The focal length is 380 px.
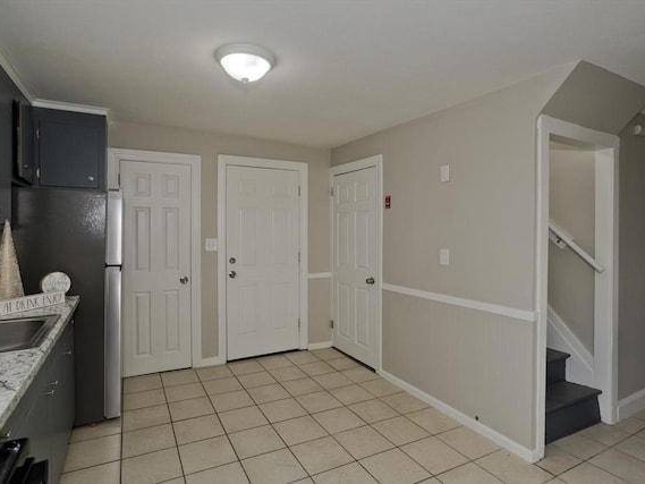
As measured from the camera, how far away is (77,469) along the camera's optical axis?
2.15 m

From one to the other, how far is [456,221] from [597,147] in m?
1.10

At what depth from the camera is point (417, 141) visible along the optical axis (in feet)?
10.4

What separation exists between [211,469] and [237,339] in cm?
179

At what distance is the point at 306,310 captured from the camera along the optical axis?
4280 millimetres

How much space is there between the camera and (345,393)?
3209 millimetres

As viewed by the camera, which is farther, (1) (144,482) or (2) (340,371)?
(2) (340,371)

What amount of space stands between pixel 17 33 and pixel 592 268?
3858 millimetres

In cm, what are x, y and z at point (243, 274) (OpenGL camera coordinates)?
(-82, -34, -394)

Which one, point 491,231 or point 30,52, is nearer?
point 30,52

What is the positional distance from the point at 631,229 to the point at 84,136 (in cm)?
417

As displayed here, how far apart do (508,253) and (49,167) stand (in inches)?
125

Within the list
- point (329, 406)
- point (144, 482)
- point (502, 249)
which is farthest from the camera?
point (329, 406)

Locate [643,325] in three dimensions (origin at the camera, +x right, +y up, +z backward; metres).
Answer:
(2.54, -0.66, -3.05)

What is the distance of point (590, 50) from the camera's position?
1983 millimetres

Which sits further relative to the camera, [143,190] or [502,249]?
[143,190]

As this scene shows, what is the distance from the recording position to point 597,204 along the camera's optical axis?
279 centimetres

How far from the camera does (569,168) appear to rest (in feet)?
10.1

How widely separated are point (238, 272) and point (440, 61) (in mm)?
2681

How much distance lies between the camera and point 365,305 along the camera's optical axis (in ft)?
12.6

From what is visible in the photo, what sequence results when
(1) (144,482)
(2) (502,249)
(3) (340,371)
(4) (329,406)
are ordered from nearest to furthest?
(1) (144,482)
(2) (502,249)
(4) (329,406)
(3) (340,371)

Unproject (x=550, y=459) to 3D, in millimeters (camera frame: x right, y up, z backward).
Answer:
(1372, -1311, -2319)

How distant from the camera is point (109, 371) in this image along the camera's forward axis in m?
2.64
